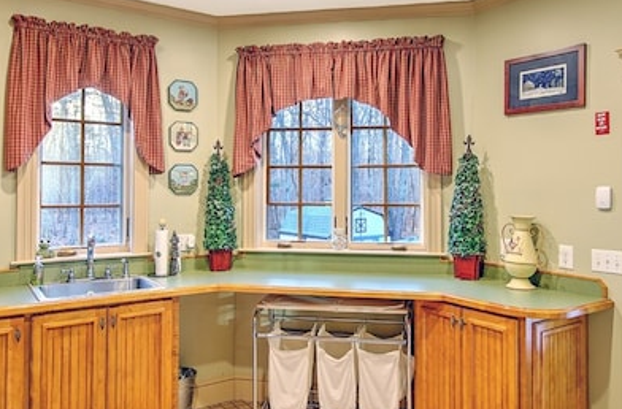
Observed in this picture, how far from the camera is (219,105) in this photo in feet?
12.4

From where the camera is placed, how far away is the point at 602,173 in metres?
2.78

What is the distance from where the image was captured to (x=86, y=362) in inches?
109

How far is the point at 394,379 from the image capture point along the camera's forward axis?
10.4ft

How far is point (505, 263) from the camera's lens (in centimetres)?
304

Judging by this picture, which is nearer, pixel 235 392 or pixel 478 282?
pixel 478 282

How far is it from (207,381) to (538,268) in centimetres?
227

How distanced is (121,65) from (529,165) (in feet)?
8.47

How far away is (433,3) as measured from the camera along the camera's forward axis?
343 centimetres

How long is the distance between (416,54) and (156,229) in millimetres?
2060

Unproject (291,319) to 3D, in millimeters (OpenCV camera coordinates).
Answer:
(-131, 763, 3628)

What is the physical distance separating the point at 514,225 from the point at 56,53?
2864 millimetres

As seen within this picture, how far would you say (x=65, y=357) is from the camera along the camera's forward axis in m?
2.72

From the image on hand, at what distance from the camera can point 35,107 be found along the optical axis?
3.10 metres

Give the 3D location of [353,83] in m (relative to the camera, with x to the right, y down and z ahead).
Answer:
(0.28, -0.81, 3.55)

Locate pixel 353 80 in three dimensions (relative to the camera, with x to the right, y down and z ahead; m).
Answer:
(0.28, -0.84, 3.55)

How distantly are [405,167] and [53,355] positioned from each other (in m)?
2.35

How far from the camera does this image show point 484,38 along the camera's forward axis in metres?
3.36

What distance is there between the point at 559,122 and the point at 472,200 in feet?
2.16
